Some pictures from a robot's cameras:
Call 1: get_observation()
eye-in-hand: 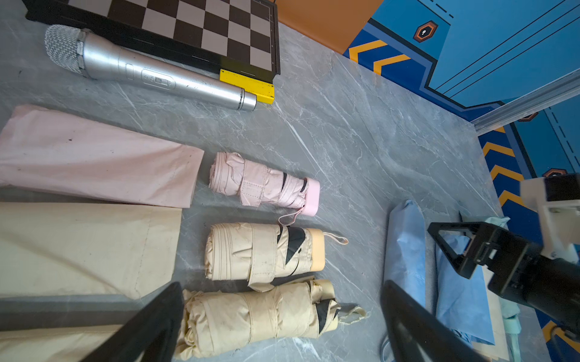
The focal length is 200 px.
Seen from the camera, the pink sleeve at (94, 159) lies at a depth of 8.5 inches.
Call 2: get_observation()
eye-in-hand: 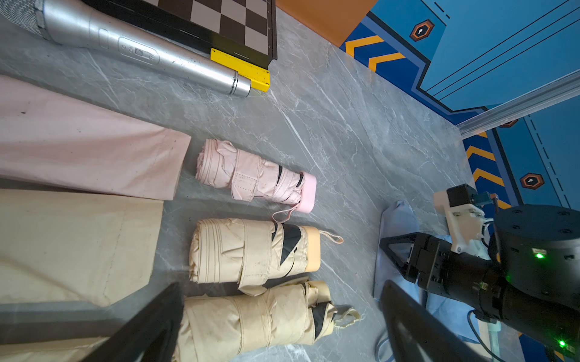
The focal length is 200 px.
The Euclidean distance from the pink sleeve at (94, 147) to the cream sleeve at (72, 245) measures 3.2 inches.
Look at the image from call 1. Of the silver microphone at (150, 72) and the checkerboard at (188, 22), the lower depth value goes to the silver microphone.
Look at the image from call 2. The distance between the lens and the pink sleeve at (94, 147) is 7.4 inches.
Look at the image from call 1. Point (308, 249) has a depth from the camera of 10.5 inches.
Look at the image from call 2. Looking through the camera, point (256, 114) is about 12.3 inches away.
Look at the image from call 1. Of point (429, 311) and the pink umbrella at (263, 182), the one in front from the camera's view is the pink umbrella at (263, 182).
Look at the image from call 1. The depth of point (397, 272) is 12.9 inches.
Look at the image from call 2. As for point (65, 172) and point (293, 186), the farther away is point (293, 186).
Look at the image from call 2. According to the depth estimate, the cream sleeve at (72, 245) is 6.1 inches from the camera.
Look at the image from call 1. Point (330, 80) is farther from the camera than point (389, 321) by 14.1 inches.
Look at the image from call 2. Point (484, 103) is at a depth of 25.7 inches.
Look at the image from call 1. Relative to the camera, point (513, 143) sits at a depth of 25.3 inches.
